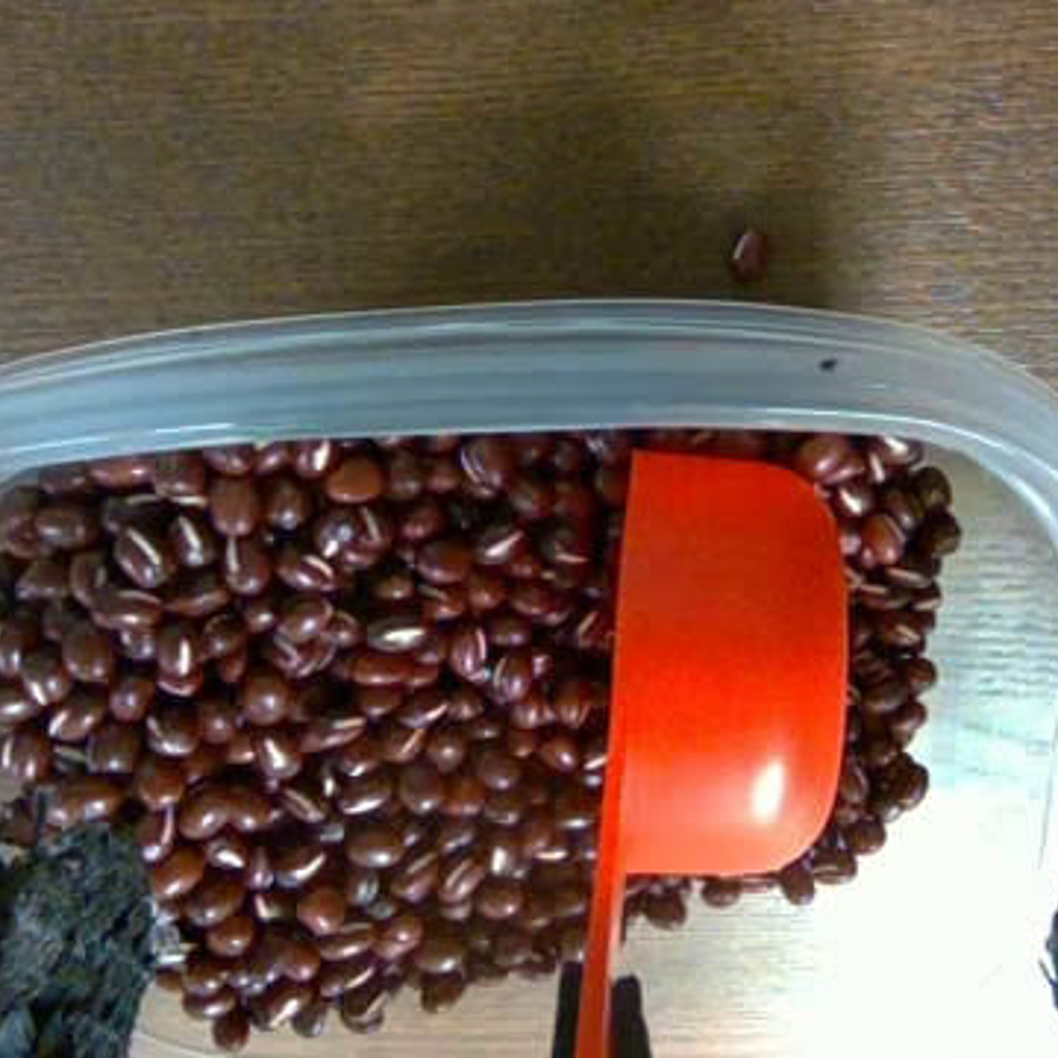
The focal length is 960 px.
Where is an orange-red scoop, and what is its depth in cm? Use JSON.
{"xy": [712, 648], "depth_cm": 11.3}
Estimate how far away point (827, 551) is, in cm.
11.8
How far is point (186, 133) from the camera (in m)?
0.156
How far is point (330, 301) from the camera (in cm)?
16.6
